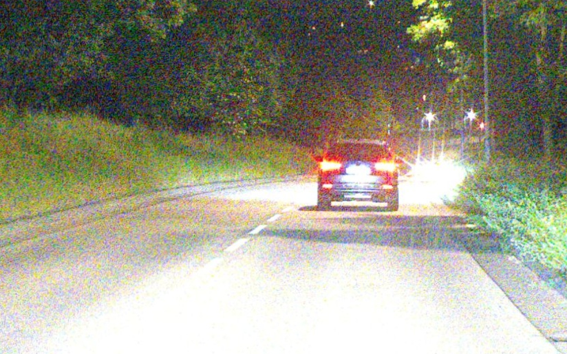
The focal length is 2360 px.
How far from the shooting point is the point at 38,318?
19.6 meters

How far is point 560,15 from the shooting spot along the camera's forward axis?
60.7 m

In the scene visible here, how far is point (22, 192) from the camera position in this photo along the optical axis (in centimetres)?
3700

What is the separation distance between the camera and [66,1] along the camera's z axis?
53213mm

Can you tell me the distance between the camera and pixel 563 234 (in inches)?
1059

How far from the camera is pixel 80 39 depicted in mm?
57985

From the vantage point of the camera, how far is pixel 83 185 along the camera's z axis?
143ft

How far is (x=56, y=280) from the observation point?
2468 centimetres

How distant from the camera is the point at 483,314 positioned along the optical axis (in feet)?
67.9
